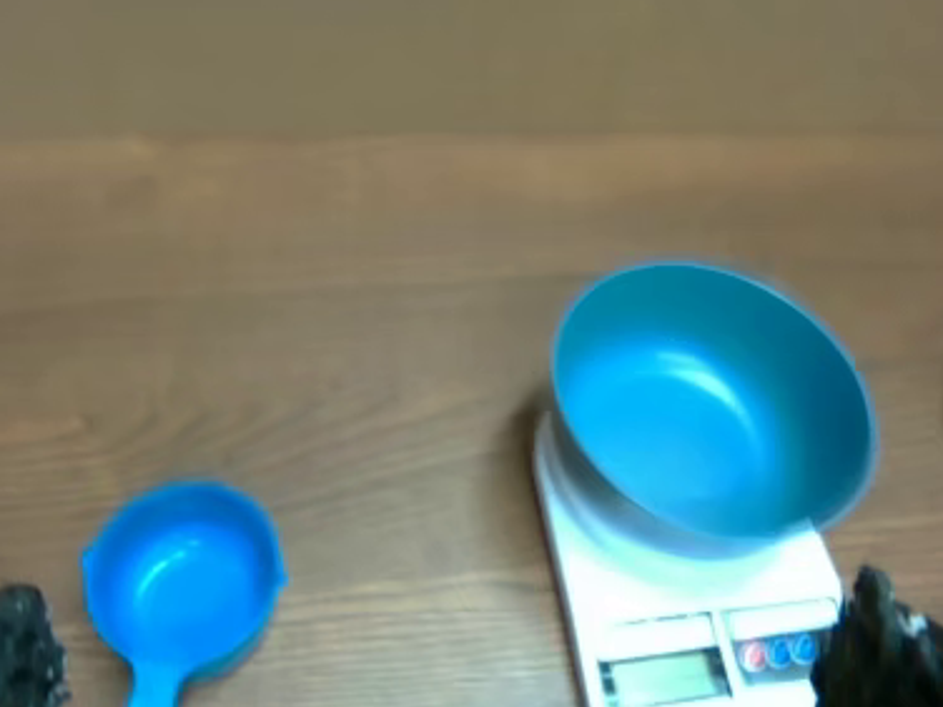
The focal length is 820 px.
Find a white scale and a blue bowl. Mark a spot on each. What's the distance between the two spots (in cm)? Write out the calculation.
White scale: at (695, 620), depth ≈ 42.4 cm
Blue bowl: at (713, 402), depth ≈ 48.7 cm
Gap across the image ≈ 11.3 cm
Depth gap = 48.7 - 42.4 = 6.3 cm
Distance = √(gap across the image² + depth gap²) = √(11.3² + 6.3²) = 12.9 cm
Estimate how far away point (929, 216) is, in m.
0.68
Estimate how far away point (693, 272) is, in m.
0.46
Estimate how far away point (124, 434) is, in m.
0.47
